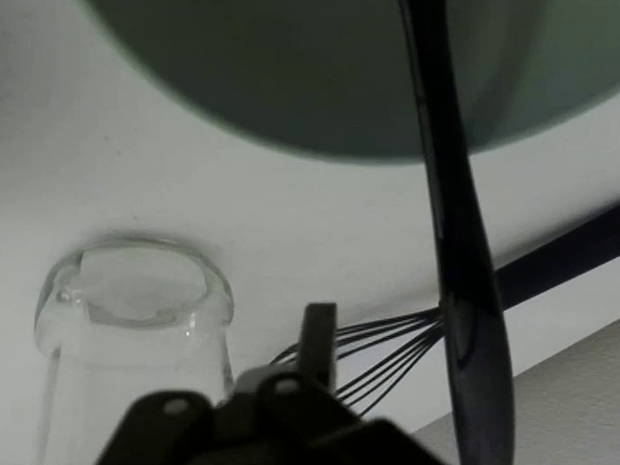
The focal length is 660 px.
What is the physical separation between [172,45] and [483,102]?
0.260ft

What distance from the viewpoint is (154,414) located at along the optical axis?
4.32 inches

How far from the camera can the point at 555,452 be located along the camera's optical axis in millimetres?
695

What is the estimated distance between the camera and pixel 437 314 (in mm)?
362

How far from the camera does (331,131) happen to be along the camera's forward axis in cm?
16.0

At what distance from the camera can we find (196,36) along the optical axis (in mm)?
149

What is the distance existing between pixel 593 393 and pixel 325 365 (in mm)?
639

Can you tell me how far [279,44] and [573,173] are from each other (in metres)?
0.200

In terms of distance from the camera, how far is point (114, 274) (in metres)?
0.295

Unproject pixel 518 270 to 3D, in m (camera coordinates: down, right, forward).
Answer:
(0.020, 0.112, 0.342)

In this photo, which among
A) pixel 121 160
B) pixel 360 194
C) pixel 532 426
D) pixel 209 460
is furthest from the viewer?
pixel 532 426

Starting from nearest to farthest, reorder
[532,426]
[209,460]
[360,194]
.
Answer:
1. [209,460]
2. [360,194]
3. [532,426]

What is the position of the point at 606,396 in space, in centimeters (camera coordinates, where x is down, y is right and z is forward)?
(17.4, 31.4, 66.2)

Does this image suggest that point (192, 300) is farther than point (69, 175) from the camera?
Yes

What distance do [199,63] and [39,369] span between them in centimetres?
28.9

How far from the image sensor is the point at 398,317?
14.83 inches

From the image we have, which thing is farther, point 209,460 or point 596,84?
point 596,84

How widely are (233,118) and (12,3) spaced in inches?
3.73

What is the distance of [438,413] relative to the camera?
542mm

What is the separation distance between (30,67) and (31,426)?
11.64 inches

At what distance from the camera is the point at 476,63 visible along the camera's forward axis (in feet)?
0.572

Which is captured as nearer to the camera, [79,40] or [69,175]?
[79,40]

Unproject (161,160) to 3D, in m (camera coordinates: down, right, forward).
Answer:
(-0.028, -0.057, 0.263)
